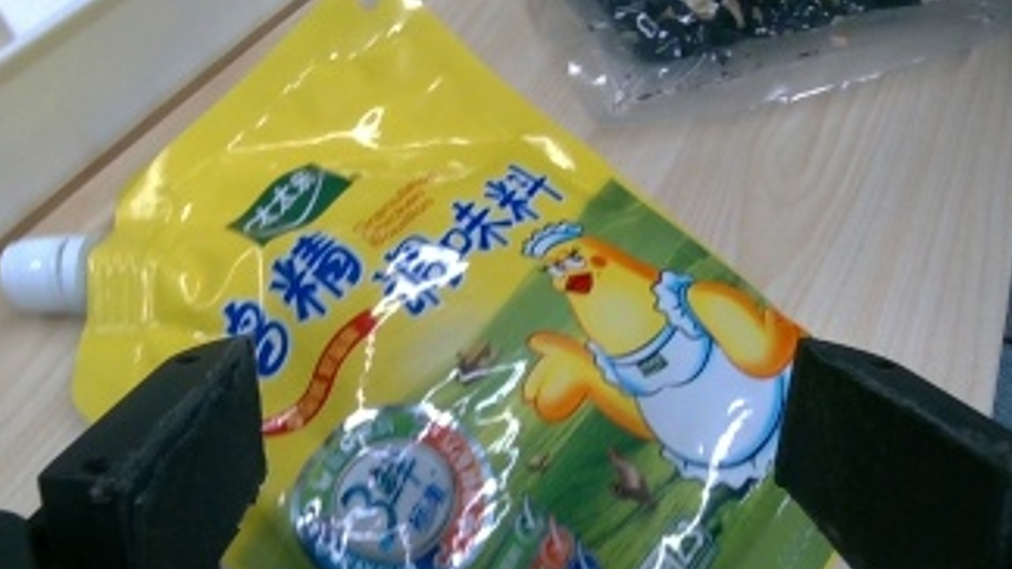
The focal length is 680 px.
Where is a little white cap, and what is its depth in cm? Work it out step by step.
Position in the image: (42, 264)
Endpoints: (1, 275), (85, 275)
Span in pixels = 85 − 1 = 84 px
Physical span ≈ 2.1 cm
Distance = focal length × physical span / span in pixels = 680 × 2.1 / 84 = 17.0 cm
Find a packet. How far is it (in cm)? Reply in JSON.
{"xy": [523, 536], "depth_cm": 13.8}
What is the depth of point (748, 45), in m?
0.237
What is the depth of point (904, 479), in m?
0.074
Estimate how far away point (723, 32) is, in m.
0.240
